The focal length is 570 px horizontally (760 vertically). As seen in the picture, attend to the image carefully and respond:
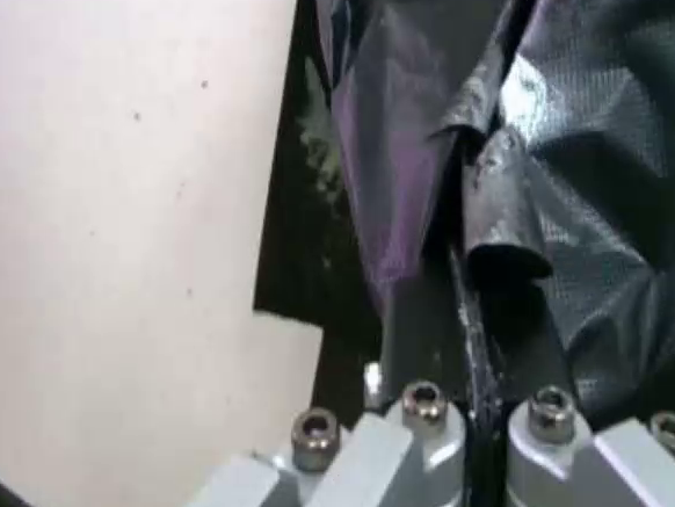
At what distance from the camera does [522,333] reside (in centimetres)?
10.9

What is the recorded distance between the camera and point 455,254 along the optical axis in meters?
0.127

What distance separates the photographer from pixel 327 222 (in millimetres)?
329

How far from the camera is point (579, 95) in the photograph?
132mm

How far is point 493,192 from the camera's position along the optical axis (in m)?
0.117

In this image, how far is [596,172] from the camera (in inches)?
5.31

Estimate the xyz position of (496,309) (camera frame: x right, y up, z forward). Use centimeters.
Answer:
(3.3, -0.9, 11.5)

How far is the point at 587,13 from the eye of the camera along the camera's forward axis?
0.130m

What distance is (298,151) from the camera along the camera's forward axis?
0.330 meters

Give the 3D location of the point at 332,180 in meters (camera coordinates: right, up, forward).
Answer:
(-0.002, 0.031, 0.320)

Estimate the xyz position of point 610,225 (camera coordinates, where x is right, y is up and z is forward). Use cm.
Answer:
(7.0, 0.5, 13.7)

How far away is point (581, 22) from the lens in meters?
0.130
